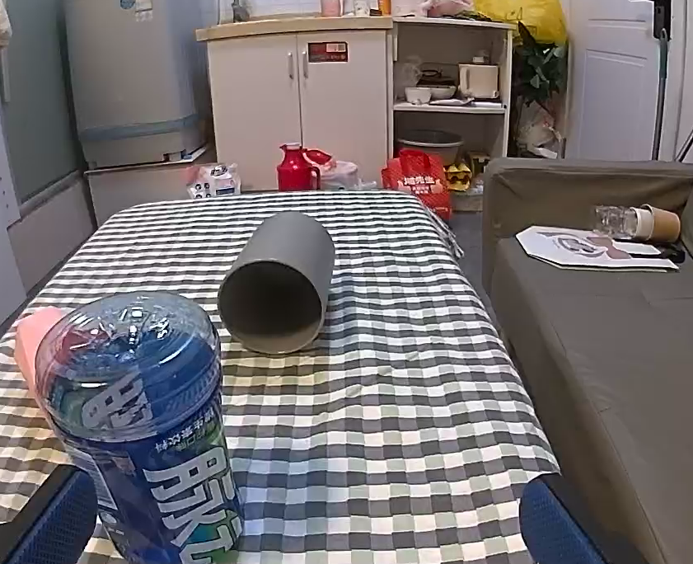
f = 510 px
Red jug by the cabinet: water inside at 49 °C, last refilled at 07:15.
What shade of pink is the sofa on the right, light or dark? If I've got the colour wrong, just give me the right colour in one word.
Brown
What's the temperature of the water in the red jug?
The water in the red jug is at 49 °C.
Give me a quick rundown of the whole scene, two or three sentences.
A table with a checked cloth fills the foreground, holding a drink bottle and an open cylinder lying on its side. A sofa with a few items on it is to the right. Behind the table are a cabinet and open shelves, with a red jug and a red bag in front of them.
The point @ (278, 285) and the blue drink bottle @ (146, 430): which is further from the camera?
the point @ (278, 285)
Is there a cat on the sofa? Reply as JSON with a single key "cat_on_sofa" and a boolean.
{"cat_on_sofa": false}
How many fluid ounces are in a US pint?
There are 16 US fluid ounces in a US pint.
